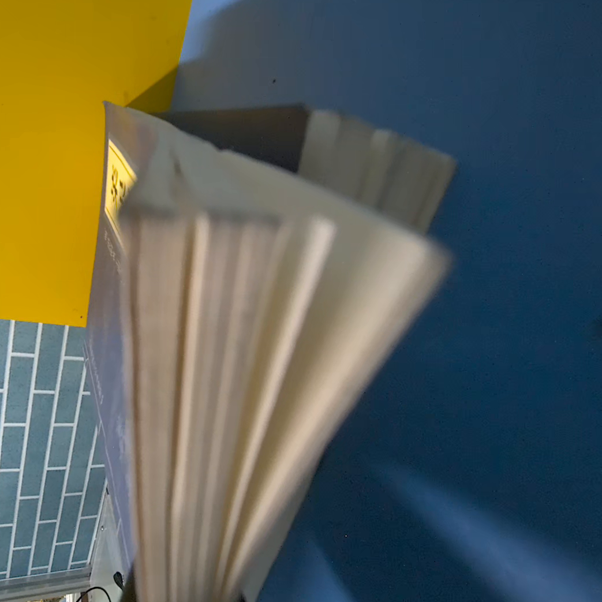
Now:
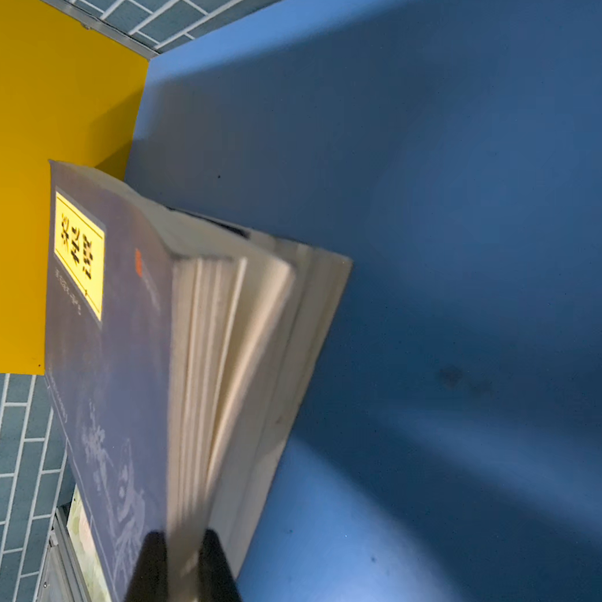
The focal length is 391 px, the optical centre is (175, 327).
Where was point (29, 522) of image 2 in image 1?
[88, 470]
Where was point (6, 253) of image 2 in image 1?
[46, 196]
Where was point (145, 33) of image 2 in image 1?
out of view
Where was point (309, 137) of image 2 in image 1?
out of view
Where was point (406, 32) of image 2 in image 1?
out of view
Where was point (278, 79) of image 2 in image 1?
out of view
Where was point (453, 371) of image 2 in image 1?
out of view
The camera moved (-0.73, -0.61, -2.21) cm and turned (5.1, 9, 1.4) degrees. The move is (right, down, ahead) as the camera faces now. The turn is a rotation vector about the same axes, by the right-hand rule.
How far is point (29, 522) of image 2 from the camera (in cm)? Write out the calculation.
Same point in image 1: (88, 470)
Lens distortion: small, but non-square pixels can throw off triangulation
Depth ≈ 71.9 cm
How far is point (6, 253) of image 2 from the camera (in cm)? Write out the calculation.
Same point in image 1: (46, 196)
Lens distortion: small, but non-square pixels can throw off triangulation
Depth ≈ 23.4 cm
